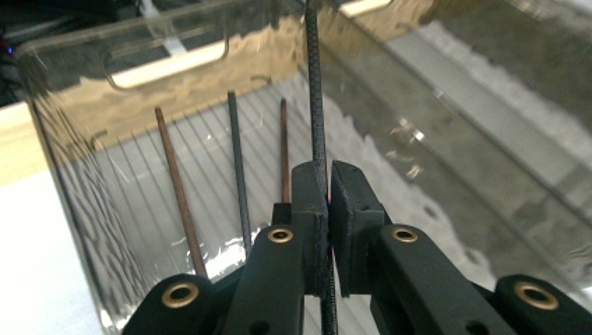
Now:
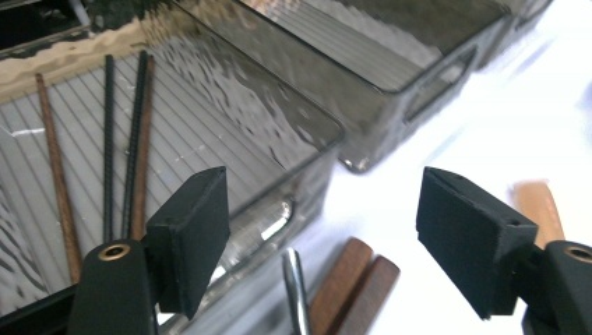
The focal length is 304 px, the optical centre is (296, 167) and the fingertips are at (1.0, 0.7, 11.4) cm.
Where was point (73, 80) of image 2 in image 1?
[193, 116]
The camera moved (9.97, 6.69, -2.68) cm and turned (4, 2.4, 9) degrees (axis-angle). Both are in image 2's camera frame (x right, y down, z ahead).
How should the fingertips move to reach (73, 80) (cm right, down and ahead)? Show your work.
In image 1: (193, 116)
Lens distortion: small
Without the rotation = (193, 116) rotated by (-4, -2.4, -9) degrees = (174, 155)
Shift in x = 174 − 73 = 101 px
Pixels from centre = 174 − 296 = -122 px
Depth = (focal length × move right − pixels from centre × move ahead) ÷ shift = (304 × 9.97 − (-122) × (-2.68)) ÷ 101 = (3030.88 − 326.96) ÷ 101 = 2703.92 ÷ 101 = 26.8 cm
Right of the camera ≈ -19.9 cm
Down from the camera ≈ -7.8 cm
From the fingertips = (right, down, depth) − fingertips = (-19.9, -7.8, 26.8) − (1.0, 0.7, 11.4) = (-20.9, -8.5, 15.4) cm
If I closed now, would that point be between the fingertips? no
